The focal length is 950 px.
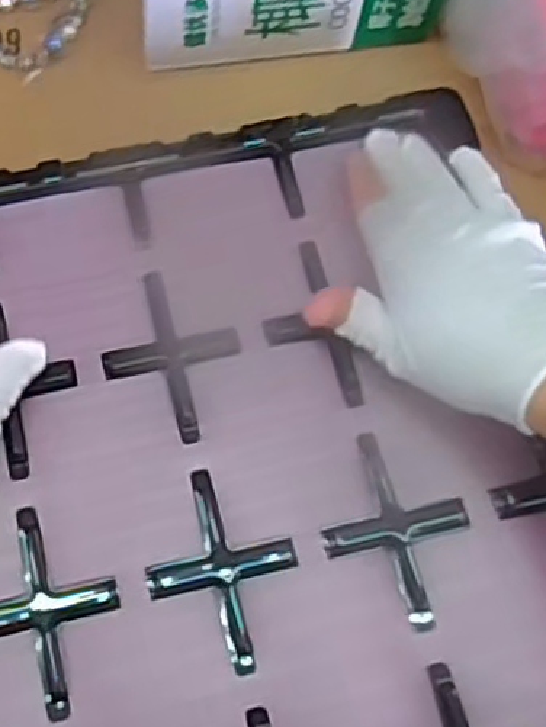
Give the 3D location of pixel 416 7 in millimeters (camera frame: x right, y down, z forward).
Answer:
(85, -213, 565)

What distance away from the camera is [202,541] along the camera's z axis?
44.3 cm

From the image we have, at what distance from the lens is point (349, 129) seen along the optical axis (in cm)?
51.4

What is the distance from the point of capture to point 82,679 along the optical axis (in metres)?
0.42

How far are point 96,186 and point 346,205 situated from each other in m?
0.13

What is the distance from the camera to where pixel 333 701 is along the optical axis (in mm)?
429

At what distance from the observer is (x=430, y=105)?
1.709 ft

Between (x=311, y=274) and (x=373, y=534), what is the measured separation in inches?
5.29

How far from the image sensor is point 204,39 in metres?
0.55

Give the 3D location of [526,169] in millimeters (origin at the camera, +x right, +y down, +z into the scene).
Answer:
(151, -118, 582)

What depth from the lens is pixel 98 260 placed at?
0.48 m

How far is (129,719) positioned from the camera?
417 millimetres

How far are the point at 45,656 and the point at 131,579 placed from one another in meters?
0.05

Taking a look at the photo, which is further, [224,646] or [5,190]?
[5,190]

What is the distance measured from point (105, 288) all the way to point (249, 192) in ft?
0.30

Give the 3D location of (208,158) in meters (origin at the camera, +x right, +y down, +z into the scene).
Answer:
(-0.035, -0.109, 0.500)

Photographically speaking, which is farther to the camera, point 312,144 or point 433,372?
point 312,144

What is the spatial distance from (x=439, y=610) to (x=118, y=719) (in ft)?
0.49

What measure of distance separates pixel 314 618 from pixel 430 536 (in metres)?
0.07

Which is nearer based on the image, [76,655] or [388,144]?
[76,655]

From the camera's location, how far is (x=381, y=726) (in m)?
0.43
